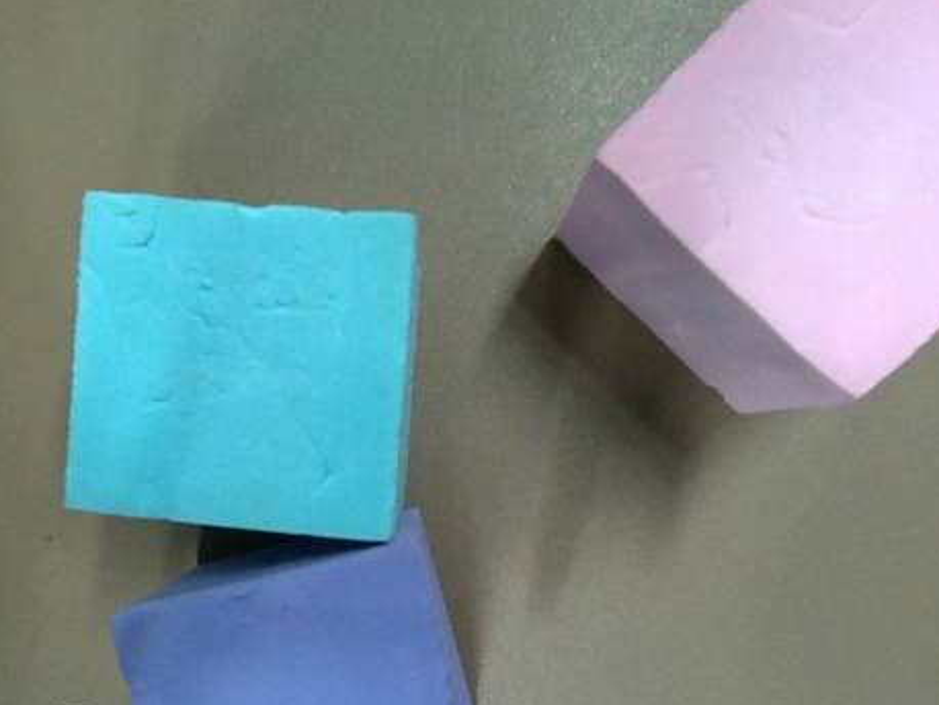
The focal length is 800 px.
What is the true 3D distance from the light blue block at (242,369) to the pink block at (817,193) in cm? Roughly is fine. Tell me briefly.
approx 10 centimeters

Tell me the width of the light blue block at (242,369) in the real world. Measure in cm. Roughly is fine. Tell me briefly.
6 centimeters wide.

